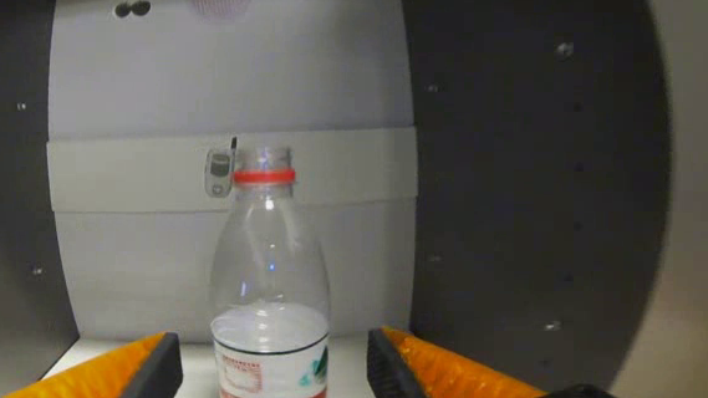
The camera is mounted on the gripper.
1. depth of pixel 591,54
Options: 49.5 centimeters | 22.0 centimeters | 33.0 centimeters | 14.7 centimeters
14.7 centimeters
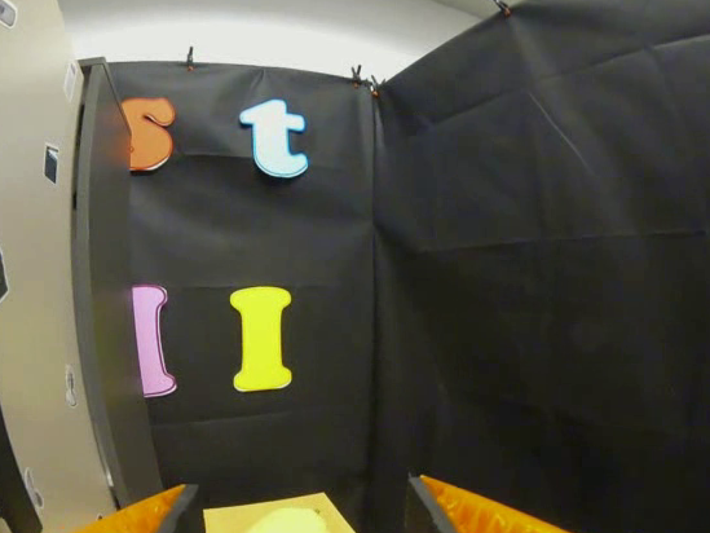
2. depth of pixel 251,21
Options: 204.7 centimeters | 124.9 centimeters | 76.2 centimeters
124.9 centimeters
